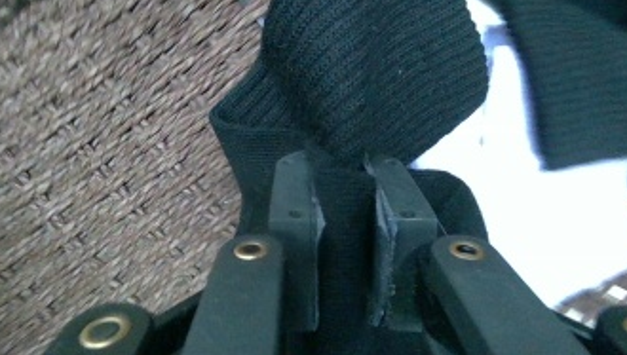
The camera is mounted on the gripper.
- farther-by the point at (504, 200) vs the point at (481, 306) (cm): 11
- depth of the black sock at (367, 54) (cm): 10
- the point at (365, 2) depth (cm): 10
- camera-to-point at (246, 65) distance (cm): 18
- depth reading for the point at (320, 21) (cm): 10
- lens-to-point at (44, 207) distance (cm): 17
